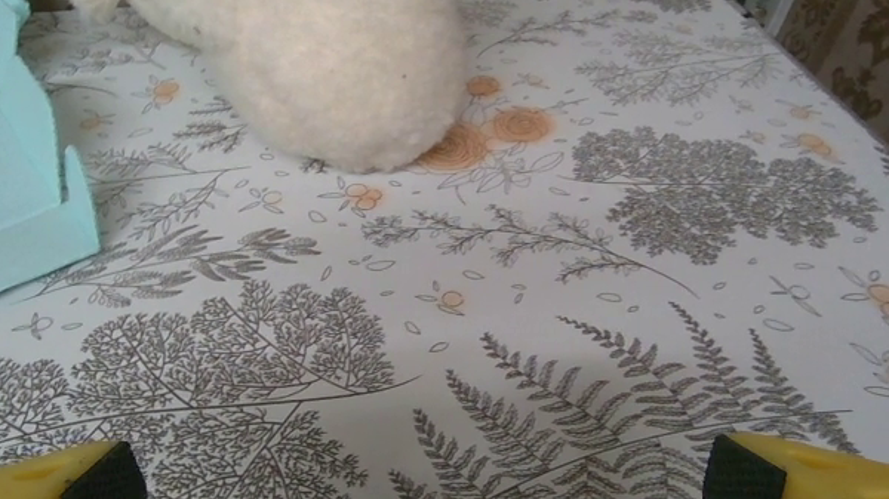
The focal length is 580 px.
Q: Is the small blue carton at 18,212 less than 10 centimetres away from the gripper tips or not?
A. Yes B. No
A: B
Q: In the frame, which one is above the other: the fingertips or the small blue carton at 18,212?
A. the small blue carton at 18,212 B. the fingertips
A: A
